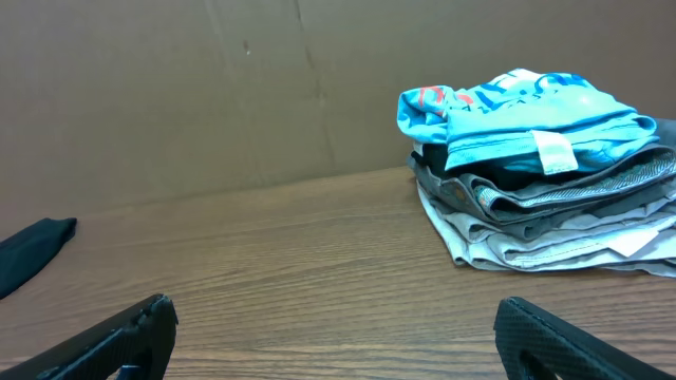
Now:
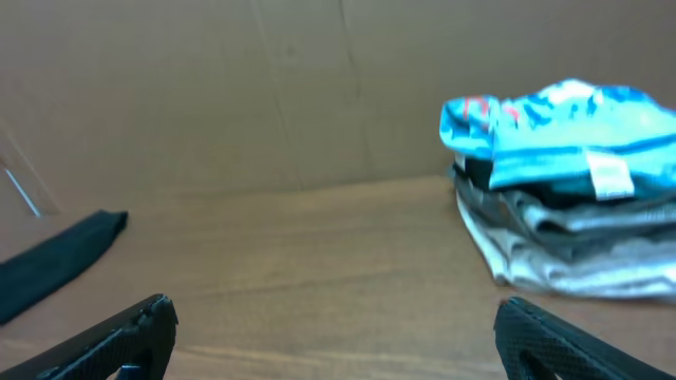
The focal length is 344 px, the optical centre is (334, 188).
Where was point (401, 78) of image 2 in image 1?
[360, 70]
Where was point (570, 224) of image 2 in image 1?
[522, 202]
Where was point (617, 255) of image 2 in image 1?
[566, 231]
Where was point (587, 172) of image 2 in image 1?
[536, 151]
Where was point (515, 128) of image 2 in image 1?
[468, 112]
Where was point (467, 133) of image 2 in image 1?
[423, 121]
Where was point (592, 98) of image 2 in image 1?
[538, 82]
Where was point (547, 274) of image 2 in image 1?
[503, 253]
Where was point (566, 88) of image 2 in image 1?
[515, 74]
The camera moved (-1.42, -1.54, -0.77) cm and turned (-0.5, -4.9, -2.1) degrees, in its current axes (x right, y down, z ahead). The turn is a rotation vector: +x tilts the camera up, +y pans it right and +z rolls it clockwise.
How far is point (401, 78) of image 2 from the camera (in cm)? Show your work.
Match in image 1: (360, 70)
Lens distortion: small
Without the rotation = (360, 70) rotated by (0.5, 4.9, 2.1) degrees = (394, 67)
Shift in y = 67 - 78 = -11 px
Pixels from centre = 67 - 188 = -121 px
Depth = (focal length · move down - pixels from centre · move ahead) / shift = (344 · (-1.54) - (-121) · (-0.77)) / (-11) = (-529.76 - 93.17) / (-11) = -622.93 / (-11) = 56.6 cm
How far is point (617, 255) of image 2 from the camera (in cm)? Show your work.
Match in image 1: (566, 231)
Lens distortion: small
Without the rotation = (566, 231) rotated by (0.5, 4.9, 2.1) degrees = (609, 240)
Shift in y = 240 - 255 = -15 px
Pixels from centre = 240 - 188 = 52 px
Depth = (focal length · move down - pixels from centre · move ahead) / shift = (344 · (-1.54) - 52 · (-0.77)) / (-15) = (-529.76 - (-40.04)) / (-15) = -489.72 / (-15) = 32.6 cm
